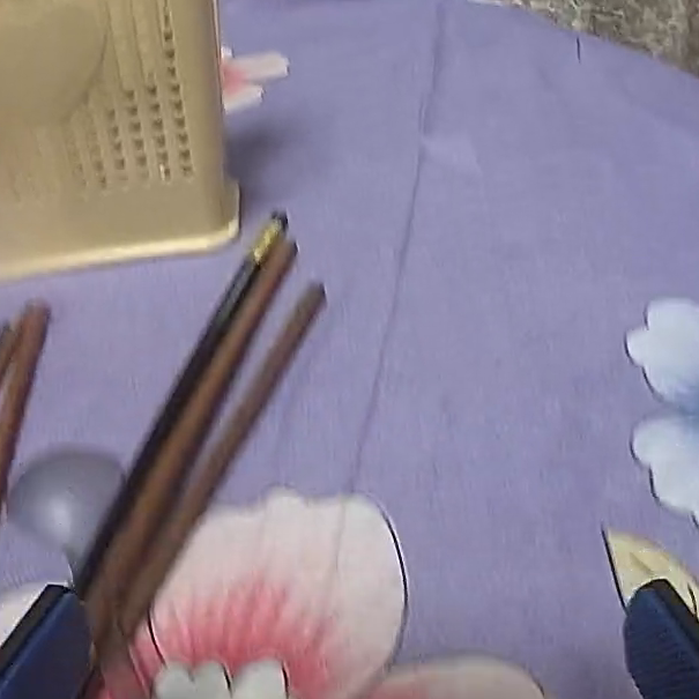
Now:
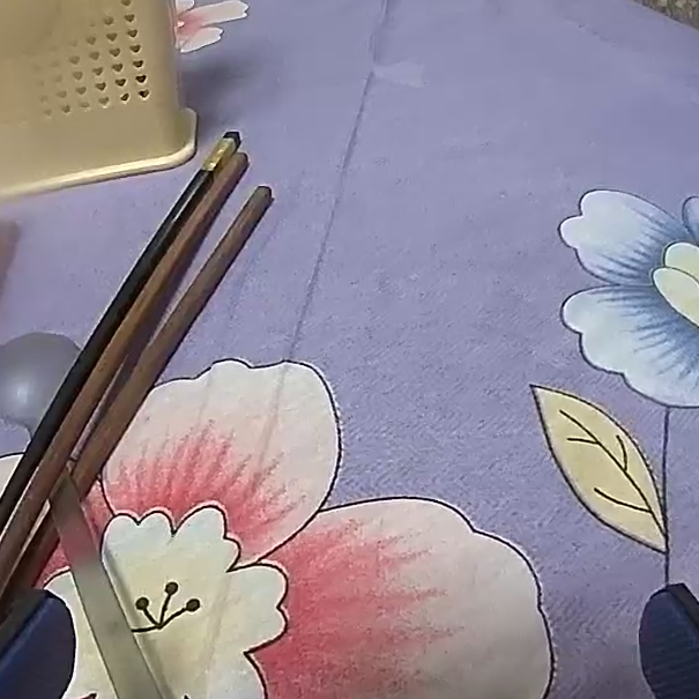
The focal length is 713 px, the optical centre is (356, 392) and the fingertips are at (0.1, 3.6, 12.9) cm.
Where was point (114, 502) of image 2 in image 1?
[166, 648]
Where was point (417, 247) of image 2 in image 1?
[480, 362]
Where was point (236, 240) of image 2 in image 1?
[287, 346]
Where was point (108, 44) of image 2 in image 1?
[150, 115]
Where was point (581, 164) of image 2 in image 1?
[643, 266]
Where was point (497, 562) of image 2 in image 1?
out of view
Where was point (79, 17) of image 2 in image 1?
[119, 84]
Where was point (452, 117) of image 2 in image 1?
[509, 206]
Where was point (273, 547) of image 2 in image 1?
out of view
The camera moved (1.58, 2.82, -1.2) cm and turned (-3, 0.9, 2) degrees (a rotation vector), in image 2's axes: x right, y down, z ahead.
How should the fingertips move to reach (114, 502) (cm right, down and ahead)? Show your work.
Same point in image 1: (166, 648)
Lens distortion: too large to triangulate
Depth by eye: about 18.1 cm
Right of the camera: about -6.5 cm
Down from the camera: about 2.9 cm
Offset = (right, down, depth) - fingertips = (-6.5, 2.9, 18.1) - (0.1, 3.6, 12.9) = (-6.6, -0.7, 5.2) cm
Between the fingers? no
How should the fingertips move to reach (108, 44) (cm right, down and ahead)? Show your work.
Same point in image 1: (150, 115)
Lens distortion: too large to triangulate
Depth by eye: about 25.6 cm
Right of the camera: about -10.3 cm
Down from the camera: about -14.3 cm
Offset = (right, down, depth) - fingertips = (-10.3, -14.3, 25.6) - (0.1, 3.6, 12.9) = (-10.4, -17.9, 12.7) cm
Between the fingers? no
